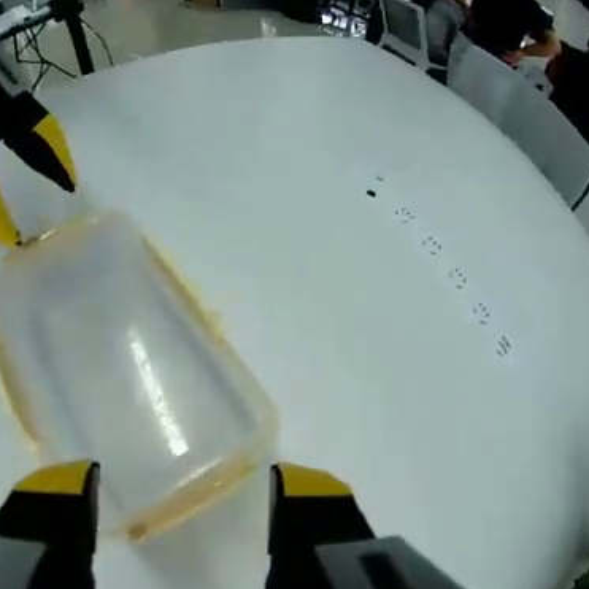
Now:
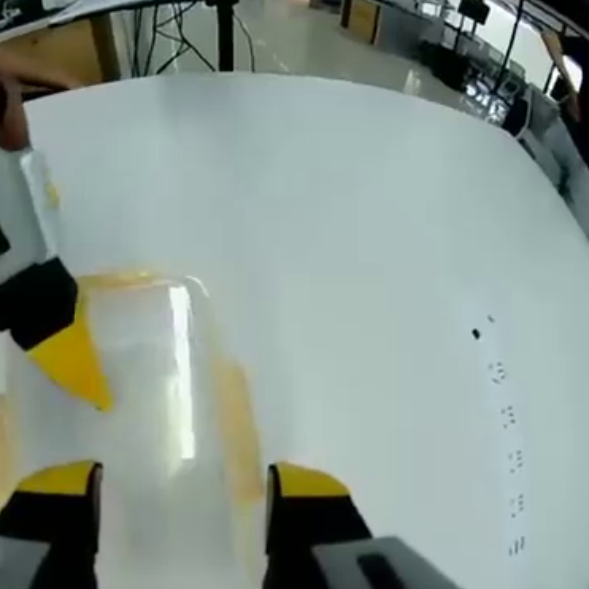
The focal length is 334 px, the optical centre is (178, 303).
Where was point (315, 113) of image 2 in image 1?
[180, 78]
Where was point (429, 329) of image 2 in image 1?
[333, 200]
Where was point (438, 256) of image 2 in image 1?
[321, 147]
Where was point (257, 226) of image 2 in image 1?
[161, 175]
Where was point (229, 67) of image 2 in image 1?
[90, 69]
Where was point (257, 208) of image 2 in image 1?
[156, 163]
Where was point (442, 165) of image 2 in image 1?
[304, 82]
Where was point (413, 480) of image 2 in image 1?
[376, 312]
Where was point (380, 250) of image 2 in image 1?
[268, 158]
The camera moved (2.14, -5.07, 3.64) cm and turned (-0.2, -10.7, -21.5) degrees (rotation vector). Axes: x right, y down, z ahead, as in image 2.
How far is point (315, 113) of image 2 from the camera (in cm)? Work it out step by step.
Match in image 1: (180, 78)
Lens distortion: too large to triangulate
Depth by eye ≈ 38.0 cm
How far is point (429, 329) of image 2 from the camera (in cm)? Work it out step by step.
Match in image 1: (333, 200)
Lens distortion: too large to triangulate
Depth by eye ≈ 21.6 cm
